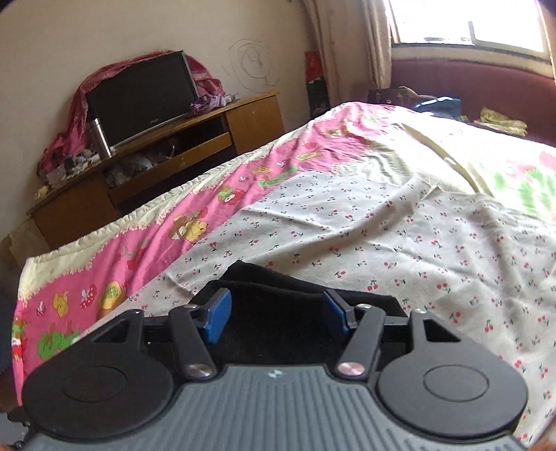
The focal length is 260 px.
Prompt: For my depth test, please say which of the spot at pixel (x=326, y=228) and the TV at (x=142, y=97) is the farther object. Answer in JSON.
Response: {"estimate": "TV at (x=142, y=97)"}

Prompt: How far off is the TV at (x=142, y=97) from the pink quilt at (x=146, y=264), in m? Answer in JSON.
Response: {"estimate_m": 1.172}

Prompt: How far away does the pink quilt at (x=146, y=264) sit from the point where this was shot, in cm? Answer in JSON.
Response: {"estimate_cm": 43.4}

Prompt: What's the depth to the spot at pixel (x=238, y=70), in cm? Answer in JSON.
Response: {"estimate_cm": 161.7}

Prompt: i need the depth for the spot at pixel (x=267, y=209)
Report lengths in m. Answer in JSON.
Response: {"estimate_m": 0.459}

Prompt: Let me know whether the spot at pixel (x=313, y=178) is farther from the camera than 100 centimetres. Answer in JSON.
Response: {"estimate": false}

